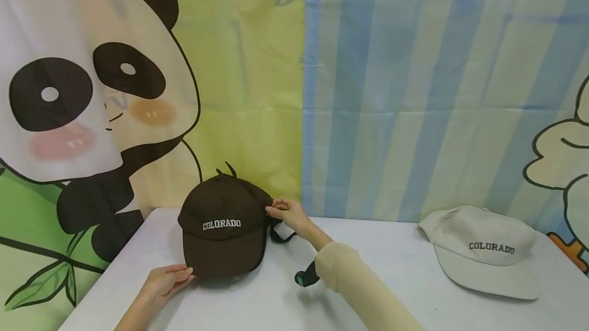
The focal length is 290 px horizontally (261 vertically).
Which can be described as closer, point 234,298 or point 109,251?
point 234,298

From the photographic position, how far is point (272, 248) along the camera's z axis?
0.66 metres

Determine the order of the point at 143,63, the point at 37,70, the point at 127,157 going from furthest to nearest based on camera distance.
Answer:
the point at 127,157 > the point at 143,63 > the point at 37,70

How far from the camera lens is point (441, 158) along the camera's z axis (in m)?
0.66

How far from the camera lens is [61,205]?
0.53 metres

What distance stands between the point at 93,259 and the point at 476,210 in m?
0.86

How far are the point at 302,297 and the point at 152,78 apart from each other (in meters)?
0.58

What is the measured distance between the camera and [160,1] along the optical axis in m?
0.51

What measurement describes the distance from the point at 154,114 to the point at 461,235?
2.440ft

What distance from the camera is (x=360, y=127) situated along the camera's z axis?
60.8 centimetres

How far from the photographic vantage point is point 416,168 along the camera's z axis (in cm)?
67.0

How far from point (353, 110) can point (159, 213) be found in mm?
577

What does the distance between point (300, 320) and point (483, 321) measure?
0.32 metres

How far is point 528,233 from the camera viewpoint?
625mm

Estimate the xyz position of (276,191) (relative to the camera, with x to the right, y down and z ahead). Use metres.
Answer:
(-0.046, 0.075, 0.727)

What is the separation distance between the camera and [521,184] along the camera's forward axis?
0.68 meters

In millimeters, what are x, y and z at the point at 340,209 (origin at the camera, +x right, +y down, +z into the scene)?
(118, 126, 738)

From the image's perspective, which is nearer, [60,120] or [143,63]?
[60,120]

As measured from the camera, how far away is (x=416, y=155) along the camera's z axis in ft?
2.14

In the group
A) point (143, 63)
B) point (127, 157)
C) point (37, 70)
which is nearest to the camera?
point (37, 70)

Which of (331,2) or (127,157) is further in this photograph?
(127,157)

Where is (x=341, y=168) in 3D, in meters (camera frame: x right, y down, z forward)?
(0.107, 0.009, 0.668)

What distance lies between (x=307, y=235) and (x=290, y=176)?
0.639 feet
